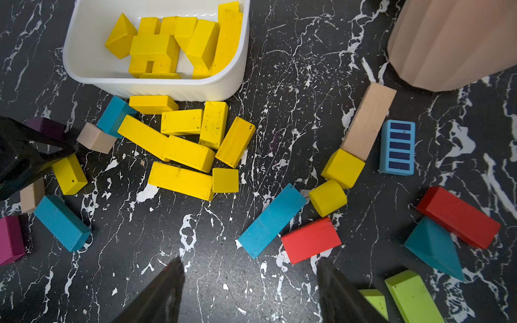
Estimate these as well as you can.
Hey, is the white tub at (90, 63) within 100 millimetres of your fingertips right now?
No
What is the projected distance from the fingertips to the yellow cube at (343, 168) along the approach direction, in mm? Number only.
112
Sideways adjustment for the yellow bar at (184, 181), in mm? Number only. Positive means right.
-90
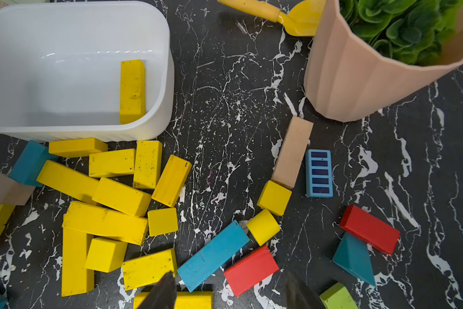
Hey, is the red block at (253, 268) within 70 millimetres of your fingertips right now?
No
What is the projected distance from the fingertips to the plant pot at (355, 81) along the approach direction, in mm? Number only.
146
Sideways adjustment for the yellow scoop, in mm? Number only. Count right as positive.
107
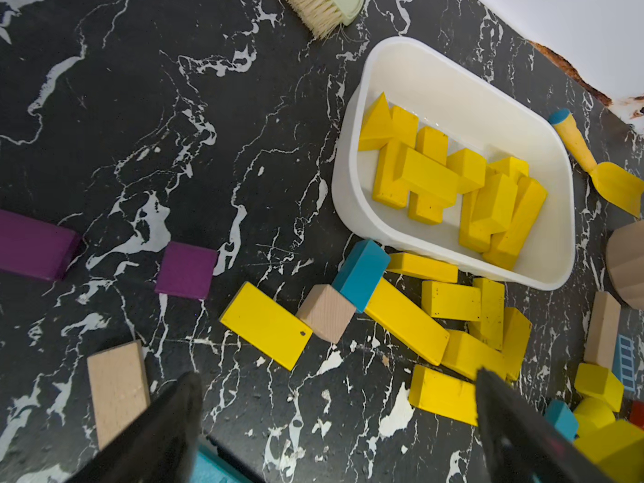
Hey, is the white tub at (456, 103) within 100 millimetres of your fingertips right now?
No
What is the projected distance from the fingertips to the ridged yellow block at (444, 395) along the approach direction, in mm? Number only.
106
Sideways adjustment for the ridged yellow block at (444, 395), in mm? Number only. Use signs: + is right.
87
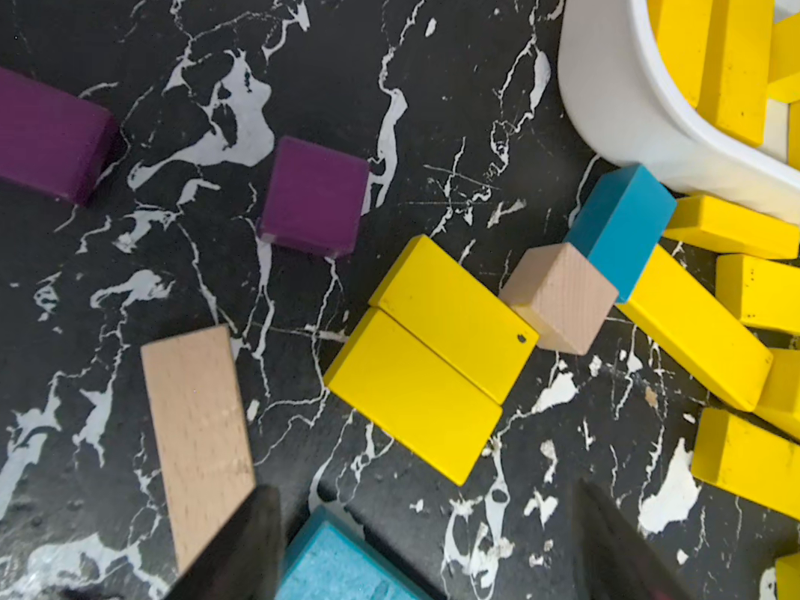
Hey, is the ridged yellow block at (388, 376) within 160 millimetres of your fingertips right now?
Yes
